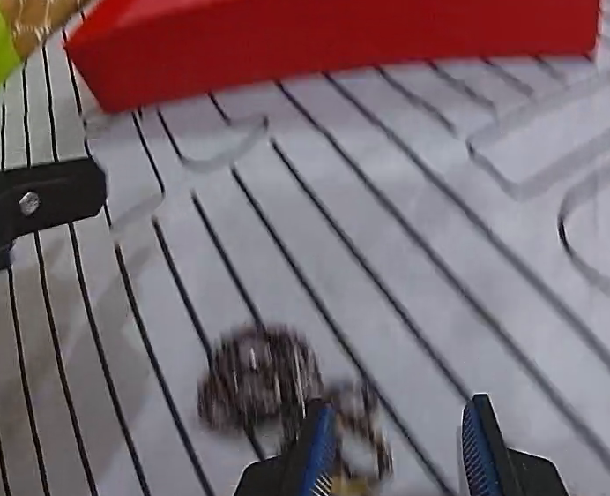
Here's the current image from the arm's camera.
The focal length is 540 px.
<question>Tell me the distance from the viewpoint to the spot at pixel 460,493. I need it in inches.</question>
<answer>4.8 in</answer>
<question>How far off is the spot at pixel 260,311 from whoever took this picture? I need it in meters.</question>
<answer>0.171 m</answer>
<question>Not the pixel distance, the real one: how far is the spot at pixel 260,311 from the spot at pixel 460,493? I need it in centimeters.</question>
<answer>8.3 cm</answer>
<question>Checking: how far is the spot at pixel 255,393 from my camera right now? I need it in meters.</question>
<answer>0.155 m</answer>
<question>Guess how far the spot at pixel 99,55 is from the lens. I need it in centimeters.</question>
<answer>23.7 cm</answer>
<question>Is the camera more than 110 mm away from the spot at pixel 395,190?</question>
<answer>yes</answer>
